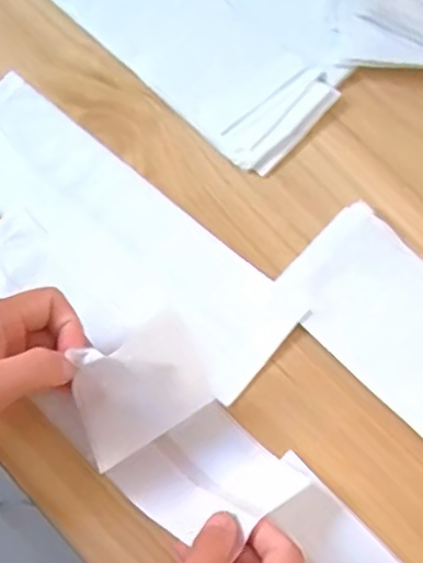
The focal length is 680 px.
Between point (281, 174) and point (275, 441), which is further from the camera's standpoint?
point (281, 174)

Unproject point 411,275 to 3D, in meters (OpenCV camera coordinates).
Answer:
(0.123, -0.003, 0.435)

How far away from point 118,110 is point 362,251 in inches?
7.19

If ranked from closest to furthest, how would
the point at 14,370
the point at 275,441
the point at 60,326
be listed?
the point at 14,370 < the point at 60,326 < the point at 275,441

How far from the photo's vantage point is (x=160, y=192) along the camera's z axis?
1.430ft

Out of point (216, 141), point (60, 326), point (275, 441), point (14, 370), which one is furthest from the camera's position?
point (216, 141)

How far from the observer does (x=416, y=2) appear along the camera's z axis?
460 mm

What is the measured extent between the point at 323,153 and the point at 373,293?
98 mm

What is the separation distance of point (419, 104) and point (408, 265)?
4.54 inches

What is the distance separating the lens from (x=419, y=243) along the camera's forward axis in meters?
0.45

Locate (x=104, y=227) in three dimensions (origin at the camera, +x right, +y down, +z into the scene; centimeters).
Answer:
(-6.8, -3.4, 42.9)

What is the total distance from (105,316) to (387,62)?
0.25 meters

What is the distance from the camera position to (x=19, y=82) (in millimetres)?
445

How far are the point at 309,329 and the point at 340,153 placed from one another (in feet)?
0.40

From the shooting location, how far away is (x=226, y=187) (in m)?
0.44

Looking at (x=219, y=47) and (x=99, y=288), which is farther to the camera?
(x=219, y=47)

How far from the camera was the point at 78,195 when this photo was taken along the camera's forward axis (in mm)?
430

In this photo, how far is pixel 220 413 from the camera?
0.40 m

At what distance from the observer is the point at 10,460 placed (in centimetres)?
37.3

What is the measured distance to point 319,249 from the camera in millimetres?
429

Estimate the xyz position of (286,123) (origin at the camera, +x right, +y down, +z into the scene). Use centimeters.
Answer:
(4.8, -10.2, 45.3)

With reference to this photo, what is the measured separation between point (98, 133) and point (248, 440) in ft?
0.72

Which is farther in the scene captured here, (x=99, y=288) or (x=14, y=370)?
(x=99, y=288)
